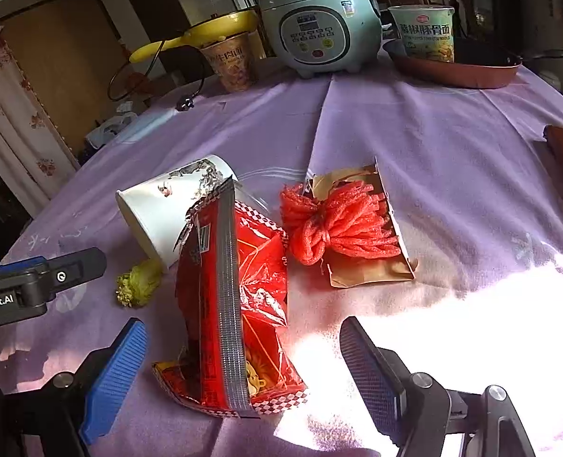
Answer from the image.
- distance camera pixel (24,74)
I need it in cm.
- 111.4 cm
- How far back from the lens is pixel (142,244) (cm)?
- 20.7 cm
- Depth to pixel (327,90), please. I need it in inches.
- 16.0 in
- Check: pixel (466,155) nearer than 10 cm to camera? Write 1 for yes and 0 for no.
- 0
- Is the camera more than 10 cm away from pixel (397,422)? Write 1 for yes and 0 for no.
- 0
